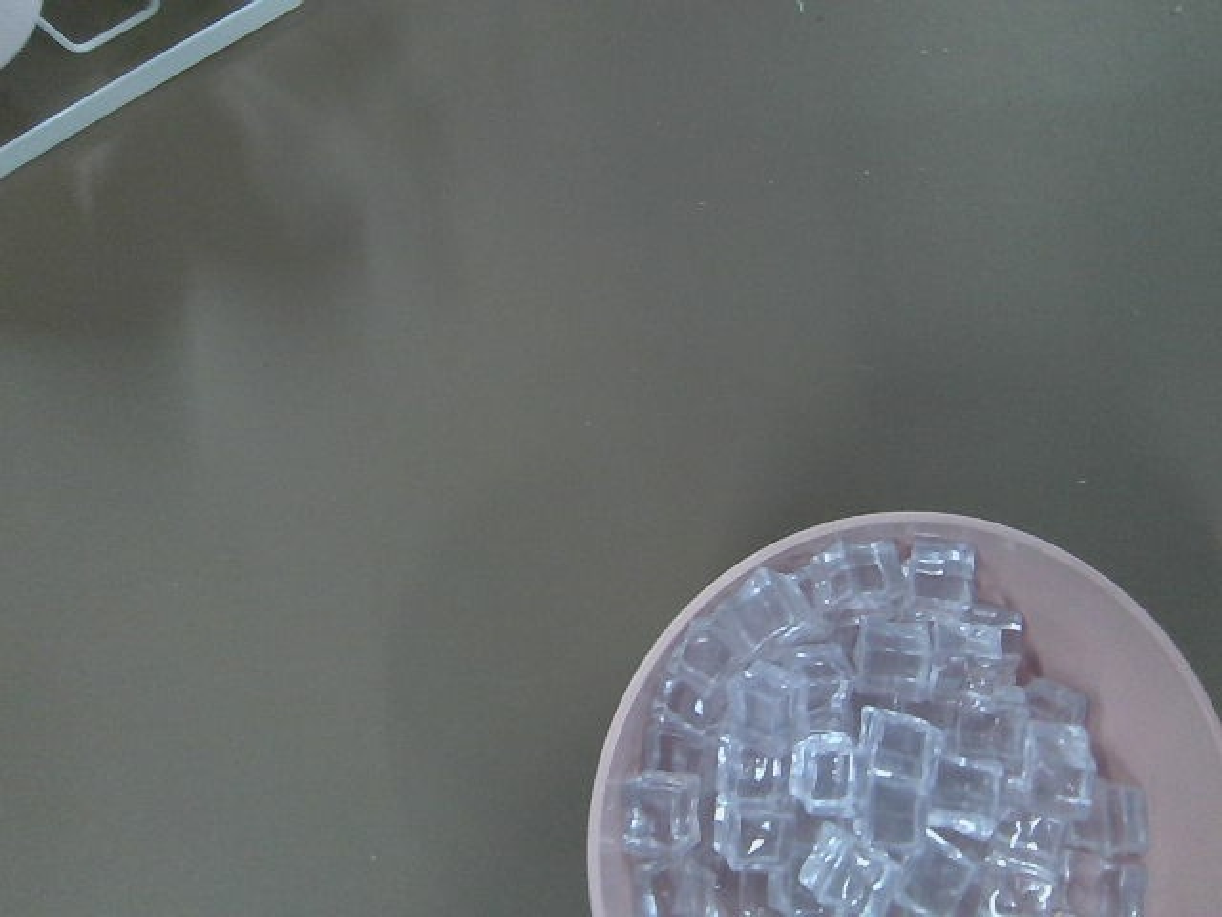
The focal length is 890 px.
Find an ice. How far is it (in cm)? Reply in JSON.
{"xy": [659, 801], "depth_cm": 29.7}
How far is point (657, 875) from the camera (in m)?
0.298
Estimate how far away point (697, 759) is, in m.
0.309
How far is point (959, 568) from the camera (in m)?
0.299
